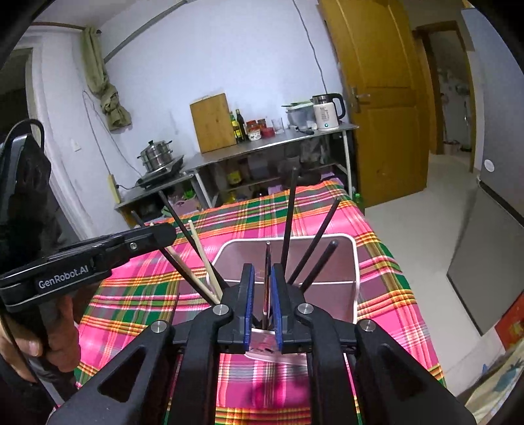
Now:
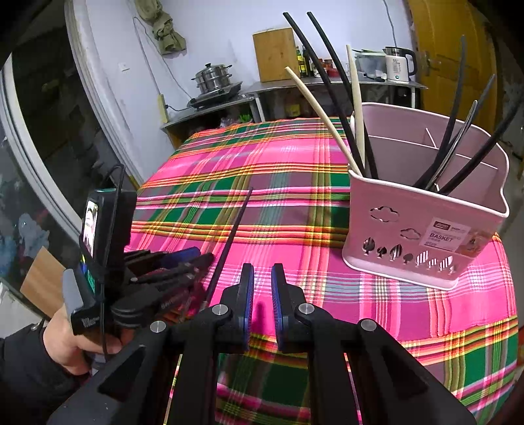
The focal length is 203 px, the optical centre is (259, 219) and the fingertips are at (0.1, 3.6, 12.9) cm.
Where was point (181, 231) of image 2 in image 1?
[135, 330]
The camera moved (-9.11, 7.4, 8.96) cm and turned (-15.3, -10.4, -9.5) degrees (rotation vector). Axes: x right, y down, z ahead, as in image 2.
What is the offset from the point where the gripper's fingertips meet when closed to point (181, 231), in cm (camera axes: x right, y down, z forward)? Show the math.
In image 1: (135, 330)
Lens distortion: too large to triangulate
Depth by eye ≈ 30.2 cm
Right of the camera ≈ -12.4 cm
Down from the camera ≈ 1.8 cm
From the fingertips = (right, down, depth) - fingertips = (-12.4, 1.8, 30.2) - (0.1, 3.6, 12.9) = (-12.5, -1.8, 17.3) cm
Between the fingers? no
